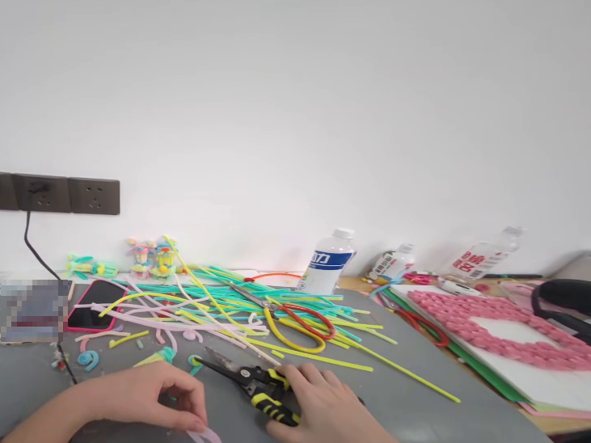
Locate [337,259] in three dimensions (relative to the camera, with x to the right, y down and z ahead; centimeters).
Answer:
(6.6, 9.0, 50.8)

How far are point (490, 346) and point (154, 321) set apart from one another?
555mm

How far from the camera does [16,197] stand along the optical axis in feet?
0.924

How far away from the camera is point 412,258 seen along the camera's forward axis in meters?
0.734

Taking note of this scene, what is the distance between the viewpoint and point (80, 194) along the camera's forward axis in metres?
0.335

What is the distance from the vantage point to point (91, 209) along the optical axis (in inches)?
13.91

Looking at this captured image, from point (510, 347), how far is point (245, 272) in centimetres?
45.7

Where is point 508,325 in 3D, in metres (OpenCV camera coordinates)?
(0.373, 0.271, 0.673)

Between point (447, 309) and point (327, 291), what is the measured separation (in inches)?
10.13

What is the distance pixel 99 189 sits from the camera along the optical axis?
0.346m

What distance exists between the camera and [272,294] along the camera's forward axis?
1.659 ft

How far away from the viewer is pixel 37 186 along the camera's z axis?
0.932ft

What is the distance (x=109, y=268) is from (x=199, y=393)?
0.356 m

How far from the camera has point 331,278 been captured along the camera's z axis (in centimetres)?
52.5

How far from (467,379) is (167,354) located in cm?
45.3

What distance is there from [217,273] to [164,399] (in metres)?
0.307

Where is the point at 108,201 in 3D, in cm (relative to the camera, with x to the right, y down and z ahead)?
(-30.7, -5.4, 36.4)

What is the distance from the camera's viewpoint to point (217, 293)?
461 mm
